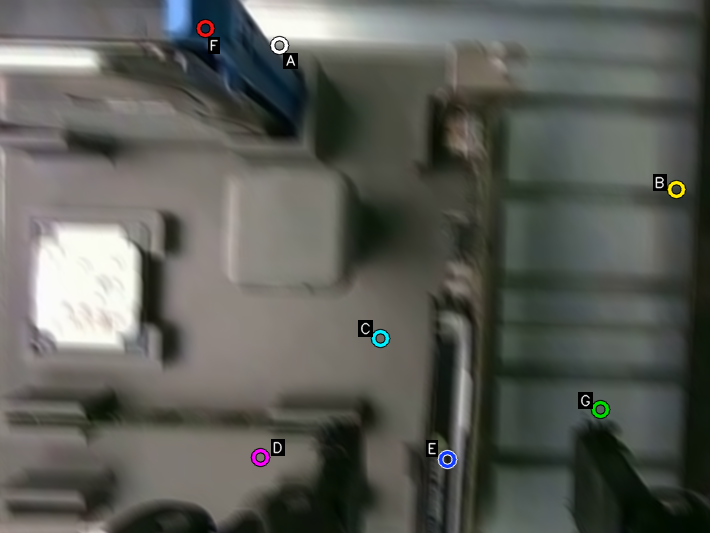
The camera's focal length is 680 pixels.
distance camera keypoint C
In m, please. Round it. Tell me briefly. 0.30 meters or so.
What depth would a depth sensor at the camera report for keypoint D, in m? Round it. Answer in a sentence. It's about 0.31 meters away.
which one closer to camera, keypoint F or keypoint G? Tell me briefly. Should be keypoint F.
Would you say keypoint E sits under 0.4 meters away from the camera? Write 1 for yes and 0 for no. 1
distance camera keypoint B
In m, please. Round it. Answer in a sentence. That's 0.29 meters.
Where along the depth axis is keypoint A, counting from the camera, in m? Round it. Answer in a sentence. It's 0.30 meters away.
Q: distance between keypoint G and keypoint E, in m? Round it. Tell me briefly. roughly 0.11 meters
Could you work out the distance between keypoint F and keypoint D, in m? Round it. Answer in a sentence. I get 0.21 meters.
